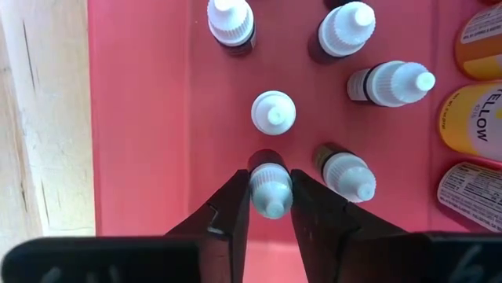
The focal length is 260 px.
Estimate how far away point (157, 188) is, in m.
0.109
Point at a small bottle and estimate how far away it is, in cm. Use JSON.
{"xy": [230, 18], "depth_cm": 8.7}
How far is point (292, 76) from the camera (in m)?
0.130
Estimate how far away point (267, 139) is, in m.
0.135
